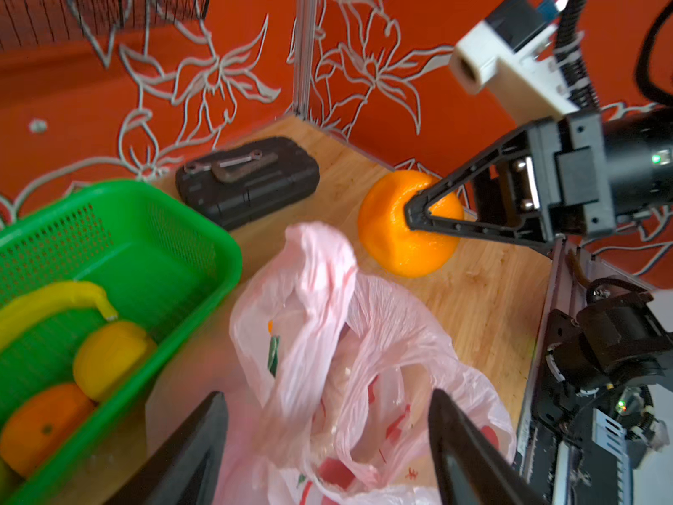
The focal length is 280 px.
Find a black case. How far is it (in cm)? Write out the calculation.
Pixel: (248, 192)
Endpoints: (235, 147), (263, 216)
Apparent span = √((263 - 235)² + (216 - 147)²) = 74 px
Real span ≈ 13.9 cm
Depth = focal length · real span / apparent span = 280 · 13.9 / 74 = 52.6 cm
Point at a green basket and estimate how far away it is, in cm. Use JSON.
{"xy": [109, 186], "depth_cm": 40.6}
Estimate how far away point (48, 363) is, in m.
0.34
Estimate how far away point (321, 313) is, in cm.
10.2
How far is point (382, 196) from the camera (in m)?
0.20
